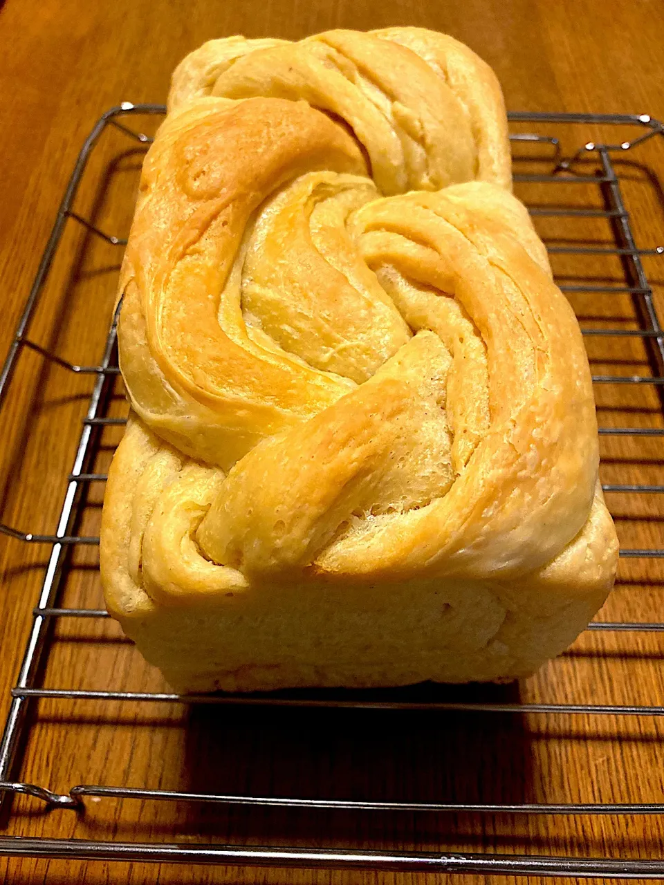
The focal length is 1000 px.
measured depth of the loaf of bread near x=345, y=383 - 26.0 cm
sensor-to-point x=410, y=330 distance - 27.5 cm
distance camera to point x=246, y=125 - 29.0 cm
